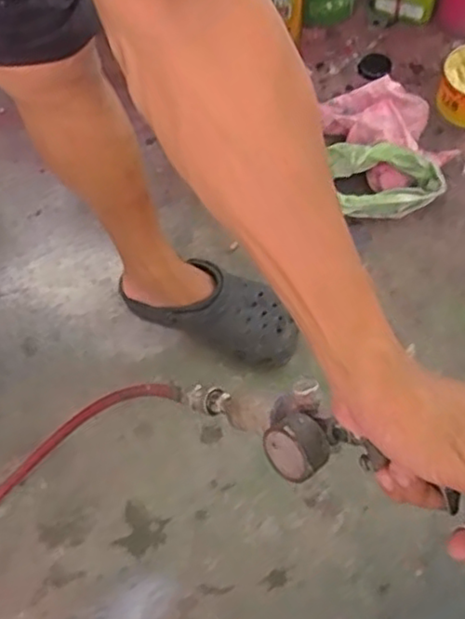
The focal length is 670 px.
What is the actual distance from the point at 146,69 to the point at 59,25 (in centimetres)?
25.9

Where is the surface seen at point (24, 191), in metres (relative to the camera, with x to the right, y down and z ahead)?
(-0.358, -0.203, 1.145)

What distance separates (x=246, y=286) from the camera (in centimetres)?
98.7

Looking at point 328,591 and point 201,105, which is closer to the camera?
point 201,105

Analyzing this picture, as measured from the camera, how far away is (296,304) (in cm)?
39.4

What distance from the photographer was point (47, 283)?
1.04 m

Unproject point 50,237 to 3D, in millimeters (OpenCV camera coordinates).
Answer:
(-296, -118, 1086)

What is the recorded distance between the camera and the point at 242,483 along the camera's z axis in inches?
35.65

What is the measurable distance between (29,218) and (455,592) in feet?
2.73

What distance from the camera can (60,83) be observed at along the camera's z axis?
619 millimetres

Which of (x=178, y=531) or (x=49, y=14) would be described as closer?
(x=49, y=14)

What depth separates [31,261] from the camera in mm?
1060

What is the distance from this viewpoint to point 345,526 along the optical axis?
86.8cm

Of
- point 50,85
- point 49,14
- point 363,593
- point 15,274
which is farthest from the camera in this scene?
point 15,274

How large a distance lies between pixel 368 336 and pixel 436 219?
75.4 centimetres

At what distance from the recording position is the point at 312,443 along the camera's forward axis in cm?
44.8

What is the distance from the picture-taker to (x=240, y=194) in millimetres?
369

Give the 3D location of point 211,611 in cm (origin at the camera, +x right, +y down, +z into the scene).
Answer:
(-2.5, 36.2, 82.1)

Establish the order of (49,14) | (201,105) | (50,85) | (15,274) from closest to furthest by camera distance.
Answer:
(201,105) < (49,14) < (50,85) < (15,274)

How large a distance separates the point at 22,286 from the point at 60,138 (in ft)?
1.30

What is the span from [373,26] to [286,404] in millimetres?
1054

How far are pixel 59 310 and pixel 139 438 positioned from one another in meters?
0.24
